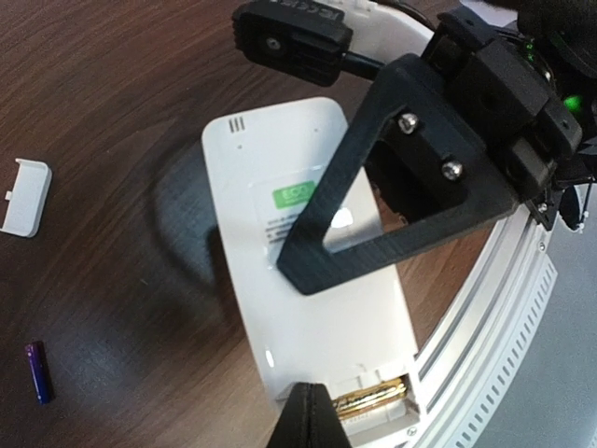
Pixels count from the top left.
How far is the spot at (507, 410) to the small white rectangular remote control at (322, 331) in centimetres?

30.5 cm.

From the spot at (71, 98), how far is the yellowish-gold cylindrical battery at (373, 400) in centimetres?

29.0 cm.

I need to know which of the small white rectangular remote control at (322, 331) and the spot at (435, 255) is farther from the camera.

The spot at (435, 255).

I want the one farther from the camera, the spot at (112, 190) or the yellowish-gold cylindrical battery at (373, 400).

The spot at (112, 190).

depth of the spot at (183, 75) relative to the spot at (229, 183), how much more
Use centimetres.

11.9 cm.

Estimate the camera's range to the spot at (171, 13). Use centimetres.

22.9 cm.

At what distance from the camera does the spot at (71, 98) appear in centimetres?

19.1 cm.

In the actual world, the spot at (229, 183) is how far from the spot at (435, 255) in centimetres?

21.2 cm.

